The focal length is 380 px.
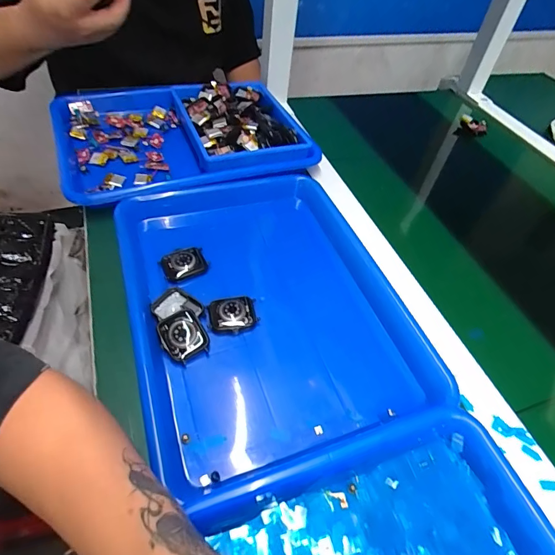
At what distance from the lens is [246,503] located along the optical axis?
0.823ft

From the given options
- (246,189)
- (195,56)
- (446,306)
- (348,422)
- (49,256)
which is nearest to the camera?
(348,422)

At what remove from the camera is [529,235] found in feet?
5.004

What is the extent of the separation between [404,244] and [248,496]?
0.925 metres

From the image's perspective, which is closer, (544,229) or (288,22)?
(288,22)

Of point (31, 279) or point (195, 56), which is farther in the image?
point (195, 56)

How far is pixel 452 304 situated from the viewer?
3.870ft

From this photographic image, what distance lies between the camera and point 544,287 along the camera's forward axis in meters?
1.458

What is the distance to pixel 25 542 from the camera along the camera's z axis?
76.5 centimetres

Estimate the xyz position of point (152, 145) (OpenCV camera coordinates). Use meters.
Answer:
(-0.176, -0.186, 0.532)

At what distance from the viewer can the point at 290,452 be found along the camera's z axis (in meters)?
0.291

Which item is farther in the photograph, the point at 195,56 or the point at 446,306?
the point at 446,306

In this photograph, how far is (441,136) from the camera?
829mm

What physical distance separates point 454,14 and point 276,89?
117.0cm

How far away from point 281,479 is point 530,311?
5.281 ft

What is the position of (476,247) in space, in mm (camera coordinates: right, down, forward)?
(810, -121, 1532)

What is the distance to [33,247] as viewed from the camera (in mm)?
545

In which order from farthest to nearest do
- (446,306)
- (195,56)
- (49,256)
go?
(446,306)
(195,56)
(49,256)

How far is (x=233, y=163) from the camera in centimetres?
47.0

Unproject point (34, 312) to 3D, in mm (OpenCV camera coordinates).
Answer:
(-300, 43, 466)

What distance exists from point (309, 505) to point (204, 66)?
1.038 meters

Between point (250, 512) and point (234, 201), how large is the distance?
0.328m
